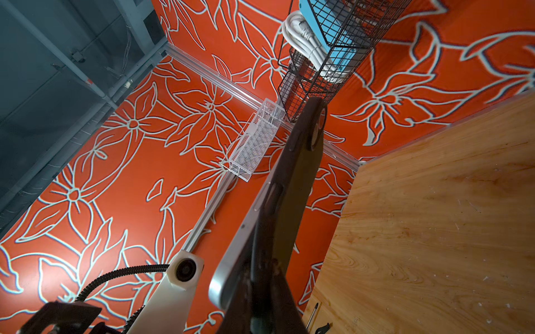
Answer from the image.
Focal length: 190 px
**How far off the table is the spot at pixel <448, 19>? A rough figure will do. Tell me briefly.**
Measured up from the table, the spot at pixel <448, 19> is at 0.17 m.

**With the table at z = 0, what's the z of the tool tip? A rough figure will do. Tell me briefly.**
The tool tip's height over the table is 0.30 m.

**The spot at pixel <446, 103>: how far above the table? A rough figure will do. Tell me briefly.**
Relative to the table, the height of the spot at pixel <446, 103> is 0.04 m.

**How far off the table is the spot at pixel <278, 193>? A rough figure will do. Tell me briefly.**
Measured up from the table, the spot at pixel <278, 193> is at 0.31 m.

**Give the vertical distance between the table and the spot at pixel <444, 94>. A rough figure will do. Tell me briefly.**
Relative to the table, the height of the spot at pixel <444, 94> is 0.06 m.

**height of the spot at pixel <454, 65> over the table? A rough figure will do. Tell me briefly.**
Relative to the table, the height of the spot at pixel <454, 65> is 0.10 m.

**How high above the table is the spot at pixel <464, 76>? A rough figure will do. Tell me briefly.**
Relative to the table, the height of the spot at pixel <464, 76> is 0.07 m.

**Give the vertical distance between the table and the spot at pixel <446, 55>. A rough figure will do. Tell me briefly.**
Measured up from the table, the spot at pixel <446, 55> is at 0.12 m.

